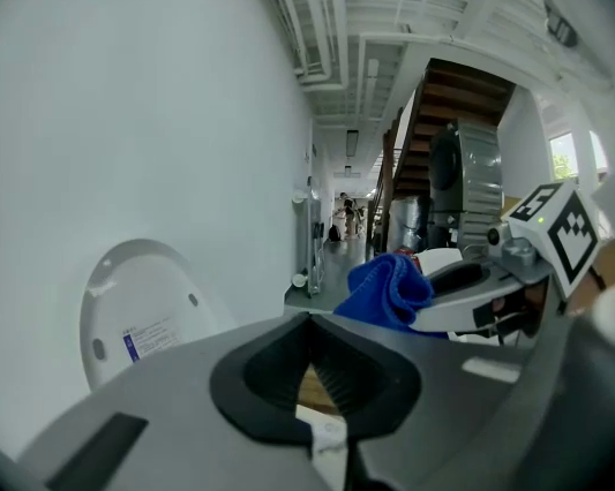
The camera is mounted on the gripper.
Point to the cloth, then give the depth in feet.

(390, 287), 0.4 ft

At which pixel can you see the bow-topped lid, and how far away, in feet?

no bow-topped lid visible

